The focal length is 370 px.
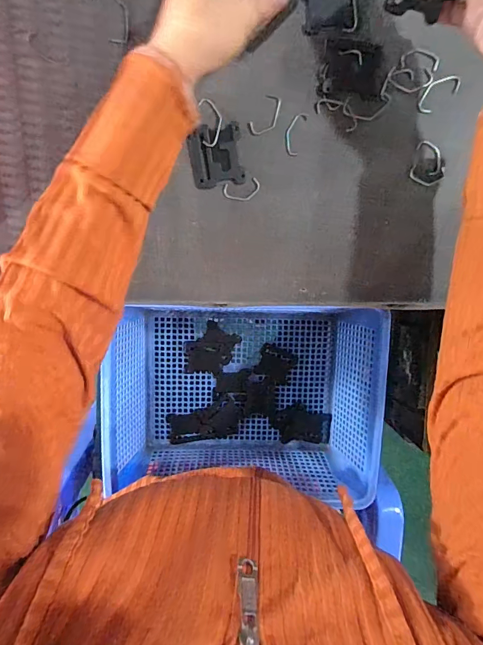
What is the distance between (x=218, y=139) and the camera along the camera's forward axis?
32.5cm

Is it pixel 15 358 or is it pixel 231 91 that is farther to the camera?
pixel 231 91

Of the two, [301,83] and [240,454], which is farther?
[240,454]

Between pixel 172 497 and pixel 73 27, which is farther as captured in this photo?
pixel 73 27

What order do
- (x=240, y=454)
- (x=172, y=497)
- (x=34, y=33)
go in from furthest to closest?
(x=240, y=454)
(x=34, y=33)
(x=172, y=497)

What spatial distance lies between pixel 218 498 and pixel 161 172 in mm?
230

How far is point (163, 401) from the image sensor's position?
0.488m

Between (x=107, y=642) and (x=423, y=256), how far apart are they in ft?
1.208

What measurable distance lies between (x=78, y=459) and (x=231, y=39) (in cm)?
50.9

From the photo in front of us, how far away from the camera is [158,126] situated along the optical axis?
23.8cm

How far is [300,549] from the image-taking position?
22.0 centimetres

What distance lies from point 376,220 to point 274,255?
0.101m

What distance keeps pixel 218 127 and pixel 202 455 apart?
0.385 metres

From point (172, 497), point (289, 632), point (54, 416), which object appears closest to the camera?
point (289, 632)

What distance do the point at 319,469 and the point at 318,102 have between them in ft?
1.323

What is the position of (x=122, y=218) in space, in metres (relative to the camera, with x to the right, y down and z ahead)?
(-0.079, -0.069, 0.247)

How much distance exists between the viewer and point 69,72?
0.310m

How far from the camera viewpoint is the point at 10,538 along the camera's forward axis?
18.2 centimetres

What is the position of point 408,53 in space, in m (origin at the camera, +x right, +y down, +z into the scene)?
(0.147, -0.236, 0.327)

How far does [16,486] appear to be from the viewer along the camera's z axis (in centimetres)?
19.2

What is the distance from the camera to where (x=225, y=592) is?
0.624ft

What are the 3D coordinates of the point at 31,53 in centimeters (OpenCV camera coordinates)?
(-17.4, -22.3, 30.7)

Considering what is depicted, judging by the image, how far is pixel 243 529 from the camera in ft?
0.758
